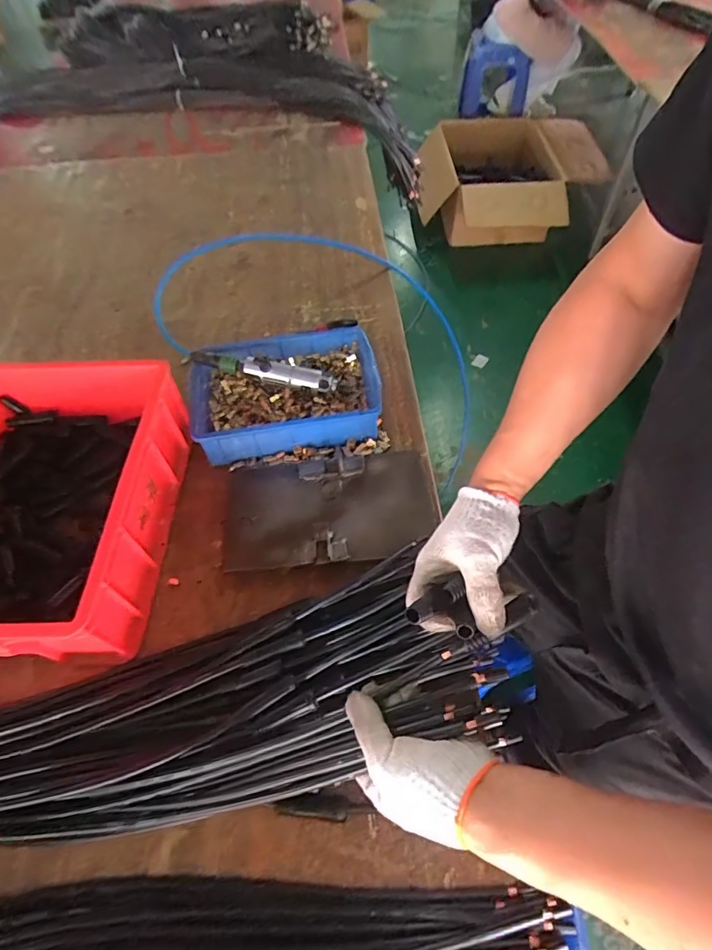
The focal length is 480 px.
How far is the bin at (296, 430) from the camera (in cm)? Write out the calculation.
Edge pixels: (189, 413), (381, 378)
Physical span ≈ 31.8 cm
Span in the image = sqrt((381 - 189)^2 + (413 - 378)^2) = 195 px
Depth = focal length * physical span / span in the image = 480 * 31.8 / 195 = 78.3 cm
